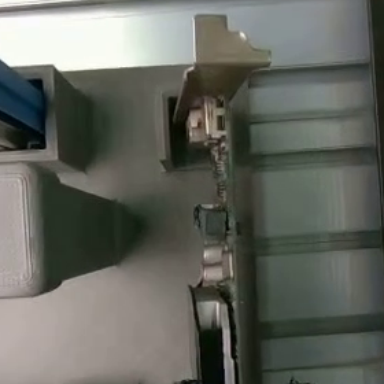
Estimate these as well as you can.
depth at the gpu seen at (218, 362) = 17.4 cm.
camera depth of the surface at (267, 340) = 25.1 cm.
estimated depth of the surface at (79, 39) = 26.9 cm.
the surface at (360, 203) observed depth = 25.2 cm.
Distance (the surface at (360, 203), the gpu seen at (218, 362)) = 11.7 cm.
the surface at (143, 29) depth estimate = 26.7 cm.
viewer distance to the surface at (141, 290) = 25.4 cm.
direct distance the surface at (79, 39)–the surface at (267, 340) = 17.0 cm.
